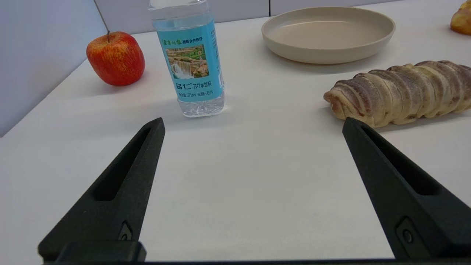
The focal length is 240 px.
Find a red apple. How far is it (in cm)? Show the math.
Location: (115, 55)
Opposite edges: (104, 35), (129, 84)
Apparent size = √((129 − 104)² + (84 − 35)²) = 55 px
Physical size ≈ 8.3 cm
Depth = focal length × physical size ÷ apparent size = 240 × 8.3 ÷ 55 = 36.2 cm
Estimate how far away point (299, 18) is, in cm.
48.7
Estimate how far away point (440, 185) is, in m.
0.076
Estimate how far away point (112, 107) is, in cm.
34.2
